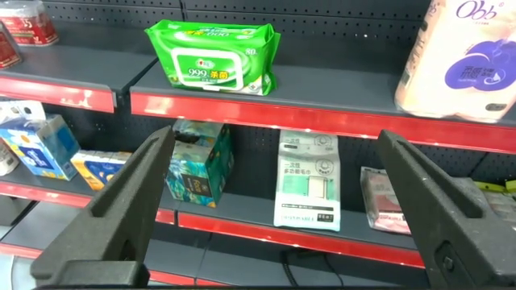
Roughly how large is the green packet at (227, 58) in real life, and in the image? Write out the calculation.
Actual size ≈ 17.9 cm
Endpoints: (157, 55), (272, 60)
Size in pixels = √((272 − 157)² + (60 − 55)²) = 115 px
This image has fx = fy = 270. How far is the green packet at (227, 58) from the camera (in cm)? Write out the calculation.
Depth = focal length × actual size ÷ size in pixels = 270 × 17.9 ÷ 115 = 42.0 cm
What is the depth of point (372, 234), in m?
0.673
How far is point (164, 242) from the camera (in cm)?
96.4
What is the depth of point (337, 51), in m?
0.574
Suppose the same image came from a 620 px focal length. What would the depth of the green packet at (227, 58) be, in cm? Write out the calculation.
Depth = focal length × actual size ÷ size in pixels = 620 × 17.9 ÷ 115 = 96.5 cm
